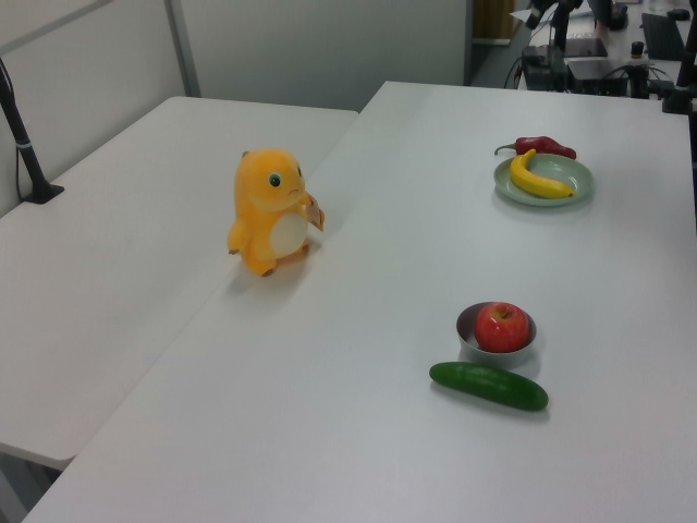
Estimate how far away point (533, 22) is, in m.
1.230
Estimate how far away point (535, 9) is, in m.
1.220
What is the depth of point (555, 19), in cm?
130.0
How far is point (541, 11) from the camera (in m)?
1.217
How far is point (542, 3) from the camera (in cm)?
119.0
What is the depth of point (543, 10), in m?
1.210
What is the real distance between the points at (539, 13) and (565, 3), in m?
0.103
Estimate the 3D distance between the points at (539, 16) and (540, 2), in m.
0.034
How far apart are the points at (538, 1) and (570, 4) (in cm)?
10.6
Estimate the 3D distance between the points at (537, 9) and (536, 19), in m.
0.017
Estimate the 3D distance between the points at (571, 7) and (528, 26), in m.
0.103
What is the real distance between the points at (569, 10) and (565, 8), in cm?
0.8
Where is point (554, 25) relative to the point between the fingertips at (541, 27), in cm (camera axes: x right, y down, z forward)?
3.3, -1.3, 2.6
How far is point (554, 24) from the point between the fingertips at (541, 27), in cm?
4.5
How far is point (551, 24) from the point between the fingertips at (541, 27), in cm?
4.5
